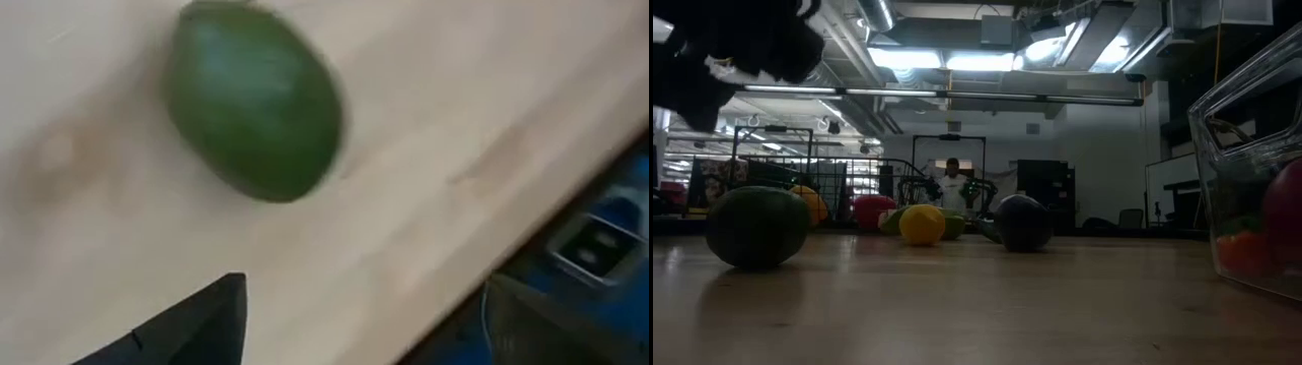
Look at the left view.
From the wrist cam's point of view, where is the avocado at <252, 101> relative to the gripper's aim, horizontally and vertically?
[a] right by 25 mm, down by 37 mm
[b] left by 25 mm, up by 37 mm
[c] left by 25 mm, down by 37 mm
[d] right by 25 mm, up by 37 mm
b

Would a 30 mm advance of the TCP along its approach vector fall short of the avocado at <252, 101>?
[a] Yes
[b] No
a

